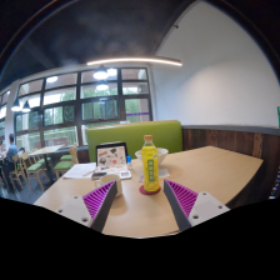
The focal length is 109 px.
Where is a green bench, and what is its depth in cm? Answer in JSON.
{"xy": [131, 135], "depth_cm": 139.7}
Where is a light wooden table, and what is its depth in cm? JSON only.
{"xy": [206, 169], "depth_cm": 53.0}
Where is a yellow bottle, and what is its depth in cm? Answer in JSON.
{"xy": [149, 161], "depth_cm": 40.1}
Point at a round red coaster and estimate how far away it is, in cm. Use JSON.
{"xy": [149, 193], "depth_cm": 41.2}
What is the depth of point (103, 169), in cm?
67.6
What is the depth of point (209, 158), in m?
0.684
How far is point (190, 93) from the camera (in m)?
1.346
